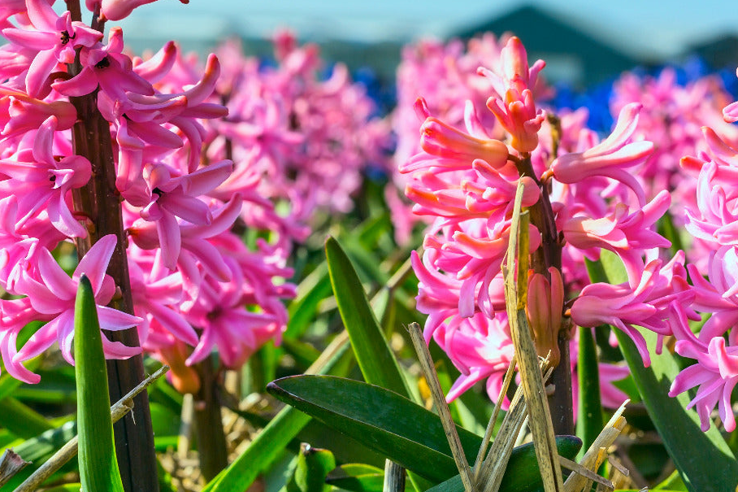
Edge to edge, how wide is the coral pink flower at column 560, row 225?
Width-wise, the coral pink flower at column 560, row 225 comes in at 8.6 cm.

